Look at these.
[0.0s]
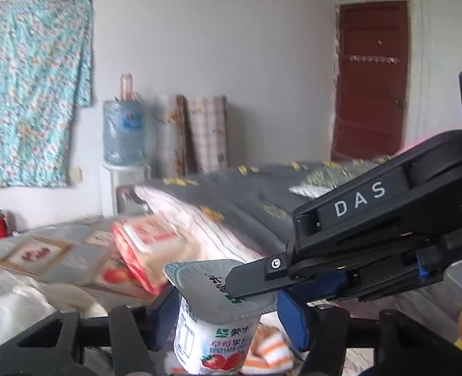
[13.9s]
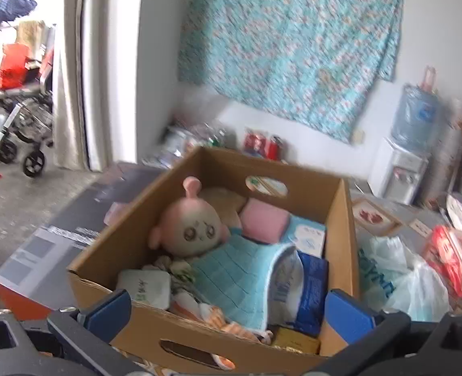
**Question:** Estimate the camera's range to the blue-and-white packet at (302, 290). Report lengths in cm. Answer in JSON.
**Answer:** {"answer_cm": 38}

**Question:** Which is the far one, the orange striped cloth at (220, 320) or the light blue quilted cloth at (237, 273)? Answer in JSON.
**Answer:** {"answer": "light blue quilted cloth"}

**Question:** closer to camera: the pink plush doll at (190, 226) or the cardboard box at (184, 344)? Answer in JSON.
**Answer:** {"answer": "cardboard box"}

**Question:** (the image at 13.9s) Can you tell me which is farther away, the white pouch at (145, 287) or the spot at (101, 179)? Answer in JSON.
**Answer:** {"answer": "spot at (101, 179)"}

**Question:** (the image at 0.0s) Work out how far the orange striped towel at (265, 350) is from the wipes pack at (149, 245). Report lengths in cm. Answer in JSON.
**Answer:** {"answer_cm": 23}

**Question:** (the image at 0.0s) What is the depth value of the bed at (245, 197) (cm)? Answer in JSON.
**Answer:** {"answer_cm": 69}

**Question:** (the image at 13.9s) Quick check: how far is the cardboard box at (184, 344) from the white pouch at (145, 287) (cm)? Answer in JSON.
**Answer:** {"answer_cm": 10}

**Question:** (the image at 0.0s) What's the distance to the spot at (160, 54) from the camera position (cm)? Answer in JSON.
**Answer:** {"answer_cm": 182}

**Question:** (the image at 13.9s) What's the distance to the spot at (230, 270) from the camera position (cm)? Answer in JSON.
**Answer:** {"answer_cm": 43}

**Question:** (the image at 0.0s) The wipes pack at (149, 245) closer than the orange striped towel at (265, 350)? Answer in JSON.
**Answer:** {"answer": false}

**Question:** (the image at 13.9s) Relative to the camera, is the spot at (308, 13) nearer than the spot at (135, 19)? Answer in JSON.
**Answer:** {"answer": false}

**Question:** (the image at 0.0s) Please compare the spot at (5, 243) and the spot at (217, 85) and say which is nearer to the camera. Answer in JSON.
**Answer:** {"answer": "spot at (5, 243)"}

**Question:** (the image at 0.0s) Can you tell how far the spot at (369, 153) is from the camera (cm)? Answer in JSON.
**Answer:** {"answer_cm": 264}

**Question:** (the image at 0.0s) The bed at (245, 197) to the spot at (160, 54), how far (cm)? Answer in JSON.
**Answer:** {"answer_cm": 153}

